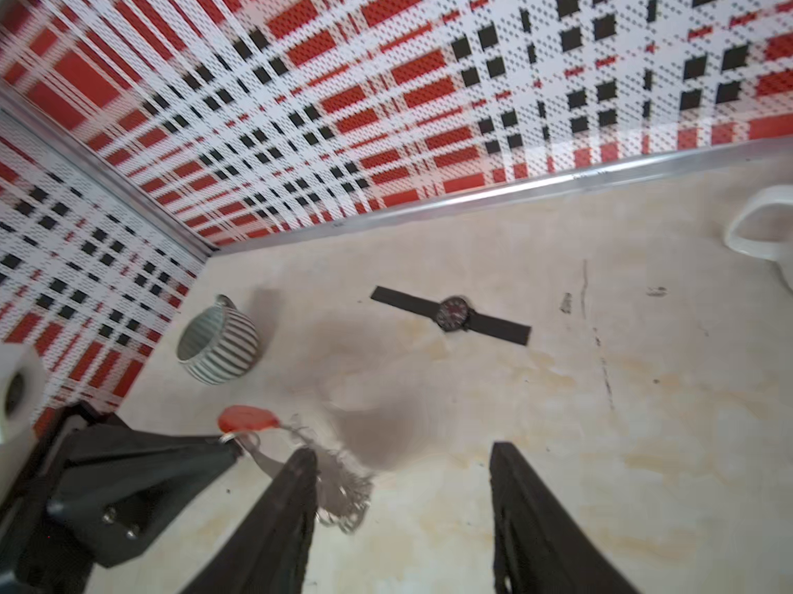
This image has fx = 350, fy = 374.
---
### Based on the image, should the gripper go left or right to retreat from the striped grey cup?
right

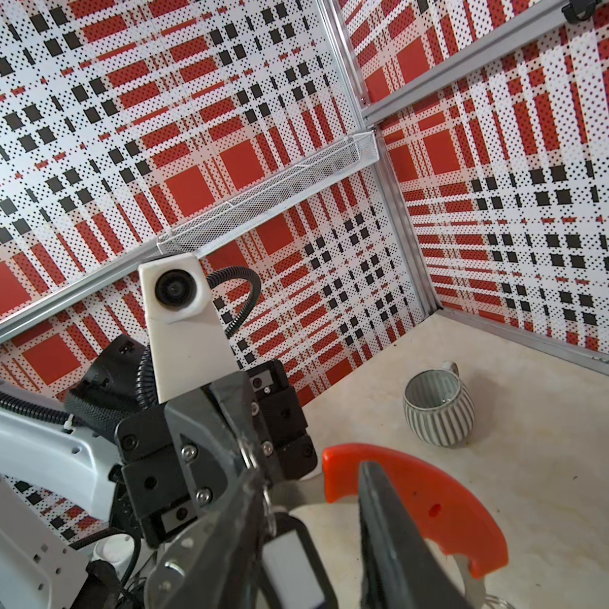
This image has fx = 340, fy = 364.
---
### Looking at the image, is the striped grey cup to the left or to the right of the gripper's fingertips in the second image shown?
right

